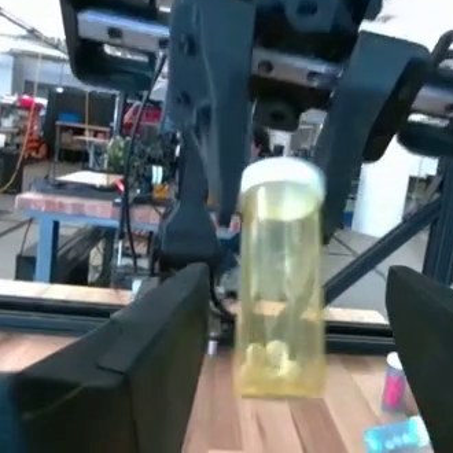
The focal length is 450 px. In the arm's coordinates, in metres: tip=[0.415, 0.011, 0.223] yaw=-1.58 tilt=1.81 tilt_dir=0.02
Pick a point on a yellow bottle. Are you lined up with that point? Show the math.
Yellow bottle: at (280, 316)
Going straight down, the gripper lands: below the picture
Error right in the picture ~ -0.005 m
Error up in the picture ~ 0.006 m
Picture right, in the arm's axes = (cos(yaw), sin(yaw)) = (cos(-1.58), sin(-1.58)) = (-0.009, -1.000)
Picture up, in the arm's axes = (-sin(yaw), cos(yaw)) = (1.000, -0.009)
Move = error right * picture right + error up * picture up = -0.005 * (-0.009, -1.000) + 0.006 * (1.000, -0.009) = (0.006, 0.005) m
New position = tip + move = (0.415, 0.011) + (0.006, 0.005) = (0.421, 0.016) m
Length of the move = sqrt(0.006**2 + 0.005**2) = 0.008 m
Lined up (within 0.02 m)? 0.008 < 0.02, so yes
